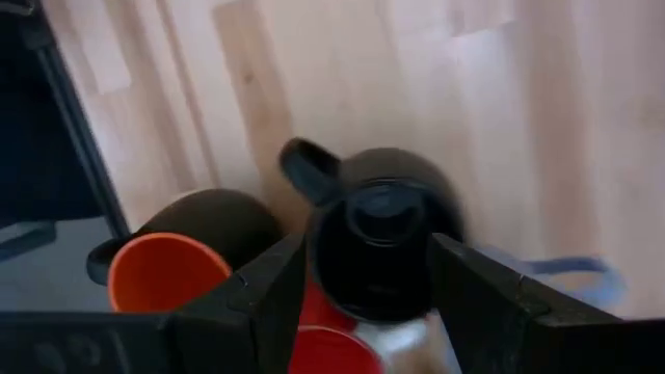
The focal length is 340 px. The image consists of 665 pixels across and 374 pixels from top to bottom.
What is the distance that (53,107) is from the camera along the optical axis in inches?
12.29

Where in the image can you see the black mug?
[387,222]

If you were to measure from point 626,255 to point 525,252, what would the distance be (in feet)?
0.25

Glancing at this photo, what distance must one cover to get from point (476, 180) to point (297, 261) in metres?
0.22

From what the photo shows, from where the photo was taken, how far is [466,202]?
0.27 metres

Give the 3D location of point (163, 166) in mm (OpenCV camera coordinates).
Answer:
(-154, -20, 304)

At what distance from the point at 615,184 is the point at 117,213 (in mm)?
429

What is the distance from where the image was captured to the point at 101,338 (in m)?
0.04

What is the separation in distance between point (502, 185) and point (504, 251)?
57mm

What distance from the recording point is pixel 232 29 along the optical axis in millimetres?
270

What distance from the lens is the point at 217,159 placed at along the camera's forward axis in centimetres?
29.5

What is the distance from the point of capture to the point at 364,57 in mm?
261

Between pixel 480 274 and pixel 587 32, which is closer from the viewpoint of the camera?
pixel 480 274

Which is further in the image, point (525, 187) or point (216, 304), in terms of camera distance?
point (525, 187)

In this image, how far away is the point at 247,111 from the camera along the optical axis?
282 mm

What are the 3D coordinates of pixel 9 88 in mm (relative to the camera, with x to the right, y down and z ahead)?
(-306, -95, 315)

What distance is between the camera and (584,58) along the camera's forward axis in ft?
0.79

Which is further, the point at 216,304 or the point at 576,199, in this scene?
the point at 576,199
